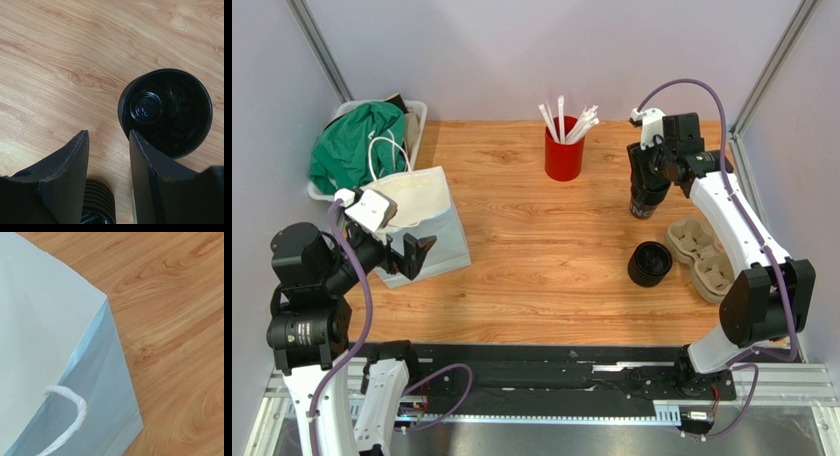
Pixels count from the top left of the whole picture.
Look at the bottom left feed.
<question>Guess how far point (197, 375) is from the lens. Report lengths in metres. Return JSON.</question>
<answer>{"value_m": 0.516}</answer>
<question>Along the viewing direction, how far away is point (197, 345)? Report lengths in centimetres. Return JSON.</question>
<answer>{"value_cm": 53.4}</answer>
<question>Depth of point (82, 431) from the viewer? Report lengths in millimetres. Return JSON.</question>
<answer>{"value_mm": 333}</answer>
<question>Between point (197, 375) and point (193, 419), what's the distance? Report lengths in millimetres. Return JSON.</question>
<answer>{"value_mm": 54}</answer>
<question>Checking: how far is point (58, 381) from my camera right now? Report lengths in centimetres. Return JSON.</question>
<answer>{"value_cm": 25.2}</answer>
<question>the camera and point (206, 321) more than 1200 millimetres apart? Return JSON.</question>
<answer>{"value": false}</answer>
